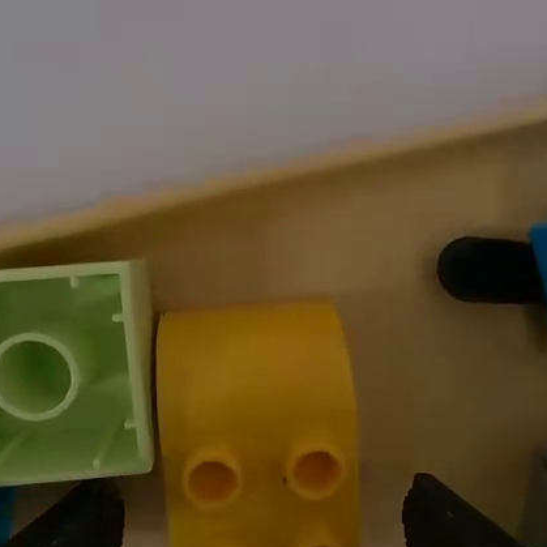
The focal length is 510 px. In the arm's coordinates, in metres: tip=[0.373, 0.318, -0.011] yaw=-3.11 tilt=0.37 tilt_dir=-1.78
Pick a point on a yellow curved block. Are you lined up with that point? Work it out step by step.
Yellow curved block: at (257, 432)
Where the gripper would land: (260, 503)
Error right in the image ≈ 0.000 m
Error up in the image ≈ 0.017 m
Image right, in the arm's axes = (cos(yaw), sin(yaw)) = (cos(-3.11), sin(-3.11)) = (-1.000, -0.032)
Image up, in the arm's axes = (-sin(yaw), cos(yaw)) = (0.032, -1.000)
Move = error right * image right + error up * image up = 0.000 * (-1.000, -0.032) + 0.017 * (0.032, -1.000) = (0.001, -0.017) m
Goal = tip + move = (0.373, 0.318) + (0.001, -0.017) = (0.374, 0.301) m
Distance to move = sqrt(0.001^2 + (-0.017)^2) = 0.017 m
Lined up (within 0.02 m)? 0.017 < 0.02, so yes
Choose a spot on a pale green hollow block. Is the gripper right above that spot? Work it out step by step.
Pale green hollow block: at (33, 374)
Where the gripper would land: (260, 503)
Error right in the image ≈ -0.037 m
Error up in the image ≈ 0.026 m
Image right, in the arm's axes = (cos(yaw), sin(yaw)) = (cos(-3.11), sin(-3.11)) = (-1.000, -0.032)
Image up, in the arm's axes = (-sin(yaw), cos(yaw)) = (0.032, -1.000)
Move = error right * image right + error up * image up = -0.037 * (-1.000, -0.032) + 0.026 * (0.032, -1.000) = (0.038, -0.025) m
Goal = tip + move = (0.373, 0.318) + (0.038, -0.025) = (0.411, 0.293) m
Distance to move = sqrt(0.038^2 + (-0.025)^2) = 0.045 m
Lined up (within 0.02 m)? 0.045 >= 0.02, so no
